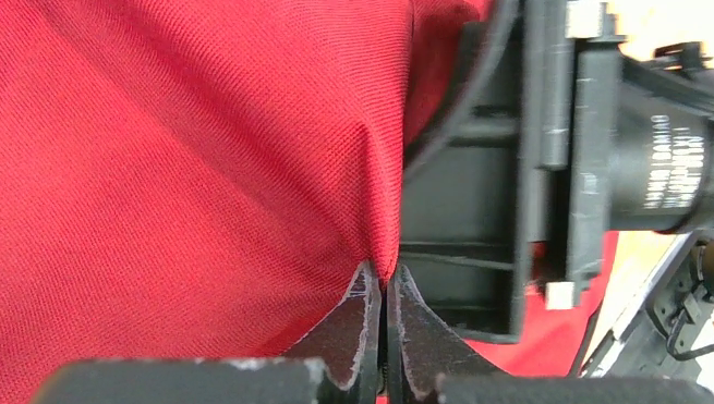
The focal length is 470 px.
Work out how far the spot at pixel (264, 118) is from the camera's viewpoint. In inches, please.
5.5
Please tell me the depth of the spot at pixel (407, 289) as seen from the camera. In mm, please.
117
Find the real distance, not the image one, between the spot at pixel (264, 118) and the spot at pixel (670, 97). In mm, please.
125
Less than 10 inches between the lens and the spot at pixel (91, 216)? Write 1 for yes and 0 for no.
1
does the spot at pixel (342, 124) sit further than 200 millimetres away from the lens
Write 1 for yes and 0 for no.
0
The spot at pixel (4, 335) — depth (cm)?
15.6
